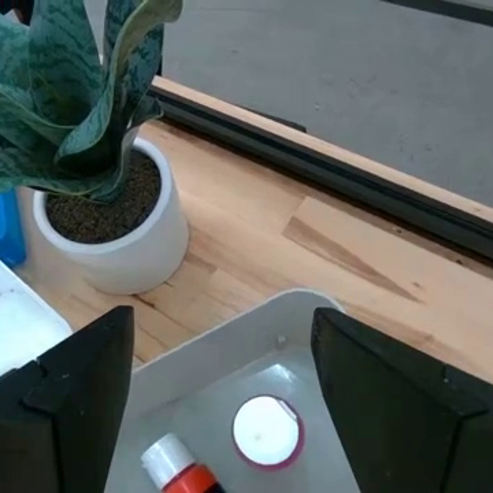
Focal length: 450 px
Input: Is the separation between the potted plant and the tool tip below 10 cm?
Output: No
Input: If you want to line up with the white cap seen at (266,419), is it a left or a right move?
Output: right
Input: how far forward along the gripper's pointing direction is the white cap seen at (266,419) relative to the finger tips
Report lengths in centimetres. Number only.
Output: 5.4
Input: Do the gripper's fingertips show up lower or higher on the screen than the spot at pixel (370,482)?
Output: Higher
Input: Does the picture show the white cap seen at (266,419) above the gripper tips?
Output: No
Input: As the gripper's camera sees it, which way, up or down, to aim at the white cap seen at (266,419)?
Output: down
